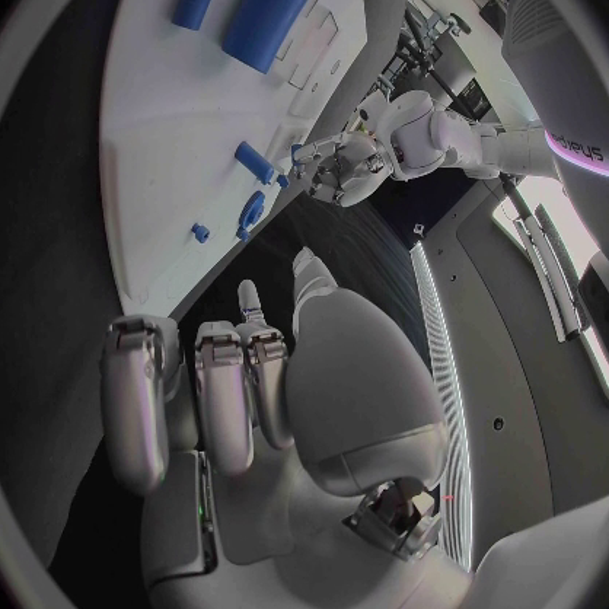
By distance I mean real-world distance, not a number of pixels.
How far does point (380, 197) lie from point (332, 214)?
1474 mm

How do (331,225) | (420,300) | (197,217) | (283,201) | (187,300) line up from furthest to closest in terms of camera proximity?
(420,300) → (331,225) → (283,201) → (187,300) → (197,217)

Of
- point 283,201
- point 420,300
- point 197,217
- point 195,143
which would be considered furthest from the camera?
point 420,300

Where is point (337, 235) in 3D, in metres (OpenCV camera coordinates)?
(0.261, -0.441, 1.507)

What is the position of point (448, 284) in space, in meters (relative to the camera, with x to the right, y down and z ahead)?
(1.643, -0.179, 1.884)

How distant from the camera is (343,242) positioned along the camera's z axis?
1.521m

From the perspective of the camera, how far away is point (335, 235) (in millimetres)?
1491

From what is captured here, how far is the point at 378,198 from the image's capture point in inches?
103.02

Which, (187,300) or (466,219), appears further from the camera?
(466,219)

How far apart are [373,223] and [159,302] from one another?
2435 millimetres

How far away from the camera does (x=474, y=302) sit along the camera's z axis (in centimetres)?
147.1

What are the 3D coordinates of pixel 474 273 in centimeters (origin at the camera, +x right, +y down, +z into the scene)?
(178.5, -26.3, 159.0)

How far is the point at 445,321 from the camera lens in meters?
1.714

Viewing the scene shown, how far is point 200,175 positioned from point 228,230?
169 millimetres

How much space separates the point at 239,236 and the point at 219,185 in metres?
0.176

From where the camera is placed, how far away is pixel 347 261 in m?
1.443

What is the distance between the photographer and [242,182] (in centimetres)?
21.9

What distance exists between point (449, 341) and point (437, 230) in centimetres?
159.3

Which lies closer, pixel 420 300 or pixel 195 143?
pixel 195 143

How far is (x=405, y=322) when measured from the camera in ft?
5.541

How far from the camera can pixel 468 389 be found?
117.4 cm

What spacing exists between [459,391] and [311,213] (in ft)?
5.405

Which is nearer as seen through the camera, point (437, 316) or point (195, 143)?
point (195, 143)
